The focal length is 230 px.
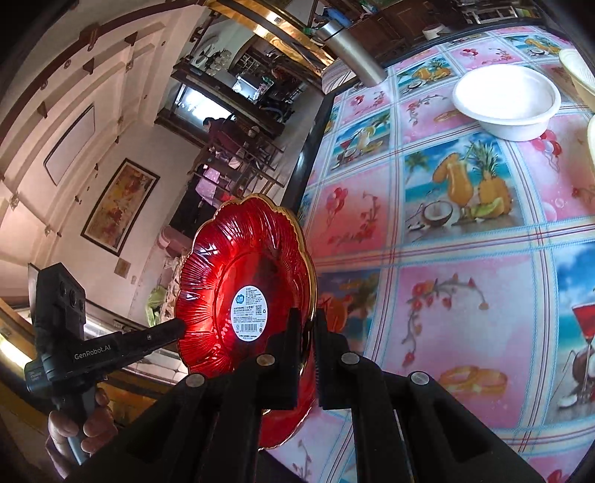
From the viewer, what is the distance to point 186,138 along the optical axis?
438.1cm

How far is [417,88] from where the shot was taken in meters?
0.283

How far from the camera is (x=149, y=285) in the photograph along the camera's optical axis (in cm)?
366.9

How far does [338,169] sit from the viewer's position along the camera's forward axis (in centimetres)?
34.7

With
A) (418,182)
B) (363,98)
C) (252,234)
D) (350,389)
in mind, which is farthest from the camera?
(363,98)

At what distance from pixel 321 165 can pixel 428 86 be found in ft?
0.833

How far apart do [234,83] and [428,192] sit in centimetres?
670.9

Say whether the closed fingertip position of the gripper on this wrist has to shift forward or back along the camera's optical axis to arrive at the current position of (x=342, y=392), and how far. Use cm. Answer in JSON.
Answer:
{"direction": "back", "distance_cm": 6.4}

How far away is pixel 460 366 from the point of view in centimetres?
12.1

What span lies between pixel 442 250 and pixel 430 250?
0.47 inches

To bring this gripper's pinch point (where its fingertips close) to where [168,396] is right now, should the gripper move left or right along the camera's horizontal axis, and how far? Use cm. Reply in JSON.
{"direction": "left", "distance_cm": 4.4}

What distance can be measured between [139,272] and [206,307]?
459.3 cm

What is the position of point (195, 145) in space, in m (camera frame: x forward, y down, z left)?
(4.576, -2.624, 2.570)

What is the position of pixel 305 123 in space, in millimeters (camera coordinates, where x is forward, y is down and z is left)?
(3155, -2066, -25)

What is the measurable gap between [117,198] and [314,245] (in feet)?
16.328

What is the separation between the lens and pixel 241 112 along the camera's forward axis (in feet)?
11.621

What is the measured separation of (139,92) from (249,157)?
302.3 centimetres

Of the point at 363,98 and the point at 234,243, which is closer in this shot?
the point at 234,243

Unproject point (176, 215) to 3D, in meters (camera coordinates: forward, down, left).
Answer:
(3.779, -0.758, 2.382)

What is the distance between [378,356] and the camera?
0.576 feet

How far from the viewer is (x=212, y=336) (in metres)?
0.186

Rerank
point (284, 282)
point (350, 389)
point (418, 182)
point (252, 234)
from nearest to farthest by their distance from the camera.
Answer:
point (350, 389), point (284, 282), point (252, 234), point (418, 182)

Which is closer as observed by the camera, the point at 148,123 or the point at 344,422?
the point at 344,422

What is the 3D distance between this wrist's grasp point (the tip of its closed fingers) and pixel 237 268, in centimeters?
8.3

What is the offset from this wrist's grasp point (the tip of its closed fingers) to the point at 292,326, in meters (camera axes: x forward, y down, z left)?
(-0.024, -0.003, 0.006)

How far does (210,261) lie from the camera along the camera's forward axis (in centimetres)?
20.0

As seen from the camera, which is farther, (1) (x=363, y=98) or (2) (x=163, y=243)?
(2) (x=163, y=243)
